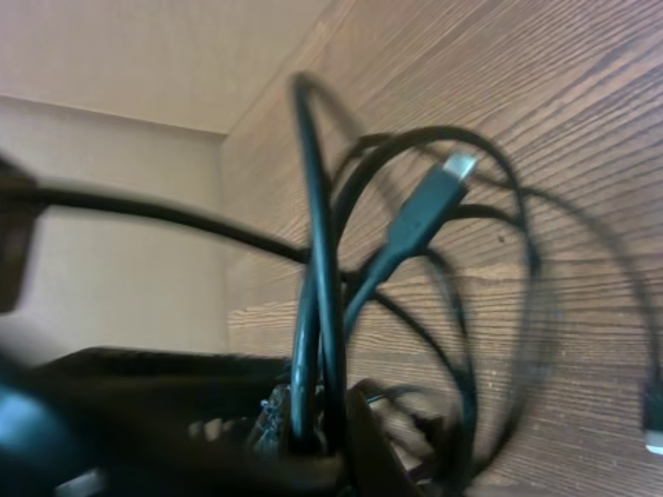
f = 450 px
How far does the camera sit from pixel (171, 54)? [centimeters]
67.2
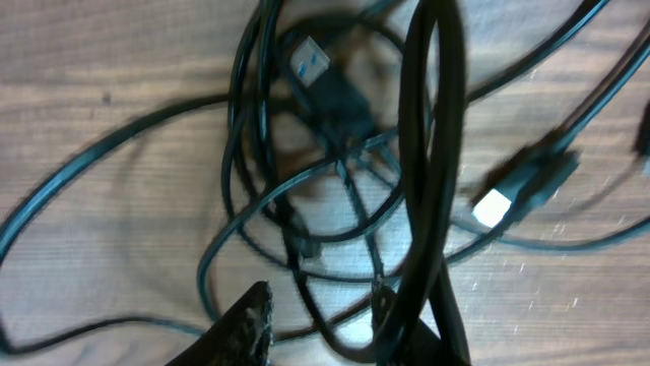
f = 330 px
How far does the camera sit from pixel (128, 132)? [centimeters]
14.9
